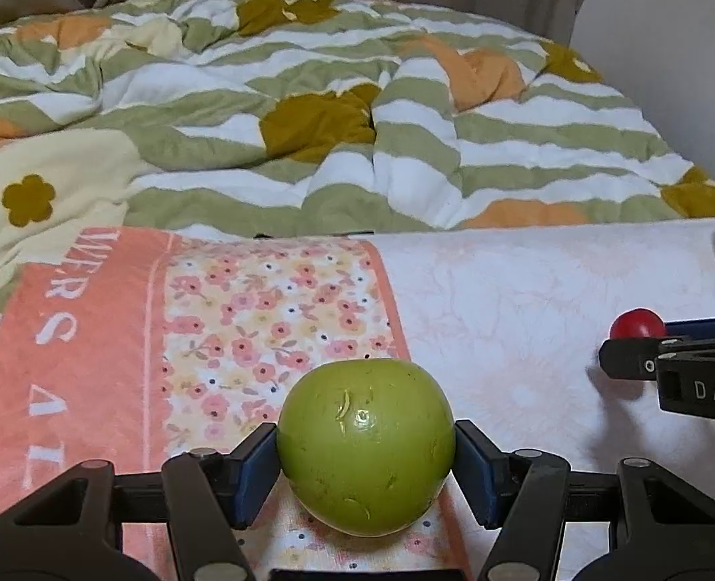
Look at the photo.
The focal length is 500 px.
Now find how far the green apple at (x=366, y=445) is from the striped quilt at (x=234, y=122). about 0.586 m
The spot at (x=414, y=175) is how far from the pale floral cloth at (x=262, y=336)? about 0.375 m
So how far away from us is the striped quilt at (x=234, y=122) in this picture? about 0.620 m
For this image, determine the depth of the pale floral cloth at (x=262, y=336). about 0.217 m
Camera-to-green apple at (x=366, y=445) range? about 0.122 m
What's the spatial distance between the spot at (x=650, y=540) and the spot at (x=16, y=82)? about 0.868 m
